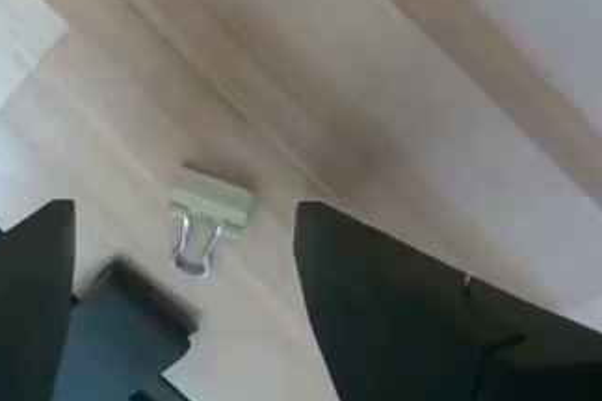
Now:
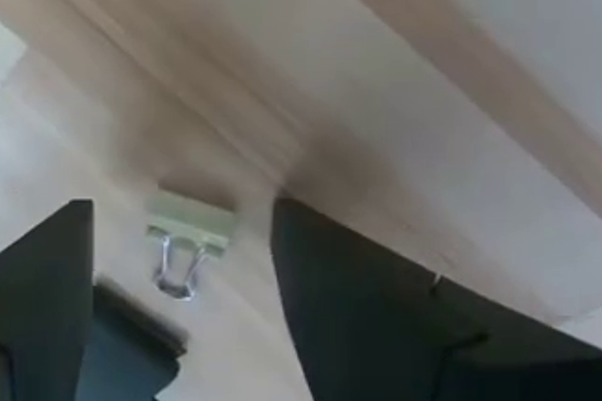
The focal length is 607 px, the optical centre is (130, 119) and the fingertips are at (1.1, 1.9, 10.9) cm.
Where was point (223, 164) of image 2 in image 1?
[244, 144]
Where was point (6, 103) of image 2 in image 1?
[43, 79]
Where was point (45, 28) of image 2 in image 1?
[86, 8]
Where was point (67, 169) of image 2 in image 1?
[94, 145]
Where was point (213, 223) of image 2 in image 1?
[232, 201]
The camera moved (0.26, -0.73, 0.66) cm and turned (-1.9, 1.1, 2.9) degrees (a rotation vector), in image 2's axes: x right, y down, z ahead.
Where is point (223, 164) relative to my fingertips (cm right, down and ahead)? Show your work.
Match in image 1: (244, 144)
Lens distortion: small
Without the rotation = (244, 144) rotated by (1.9, -1.1, -2.9) degrees = (233, 118)
Shift in y = 118 - 164 = -46 px
Pixels from centre = 118 - 119 = -1 px
Depth = (focal length × move down - pixels from centre × move ahead) / shift = (607 × (-0.73) - (-1) × 0.66) / (-46) = (-443.11 - (-0.66)) / (-46) = -442.45 / (-46) = 9.6 cm
Right of the camera = (x - centre x) × depth / focal length = (223 - 130) × 9.6 / 607 = 1.5 cm
Down from the camera = (y - centre y) × depth / focal length = (164 - 119) × 9.6 / 607 = 0.7 cm
Offset = (right, down, depth) - fingertips = (1.5, 0.7, 9.6) - (1.1, 1.9, 10.9) = (0.4, -1.2, -1.3) cm
Between the fingers? maybe
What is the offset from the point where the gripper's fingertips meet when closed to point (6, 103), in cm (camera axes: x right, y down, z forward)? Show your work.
Match in image 1: (43, 79)
Lens distortion: small
Without the rotation = (43, 79) rotated by (1.9, -1.1, -2.9) degrees = (28, 63)
Shift in y = 63 - 103 = -40 px
Pixels from centre = 63 - 119 = -56 px
Depth = (focal length × move down - pixels from centre × move ahead) / shift = (607 × (-0.73) - (-56) × 0.66) / (-40) = (-443.11 - (-36.96)) / (-40) = -406.15 / (-40) = 10.2 cm
Right of the camera = (x - centre x) × depth / focal length = (6 - 130) × 10.2 / 607 = -2.1 cm
Down from the camera = (y - centre y) × depth / focal length = (103 - 119) × 10.2 / 607 = -0.3 cm
Offset = (right, down, depth) - fingertips = (-2.1, -0.3, 10.2) - (1.1, 1.9, 10.9) = (-3.2, -2.2, -0.7) cm
Between the fingers? no
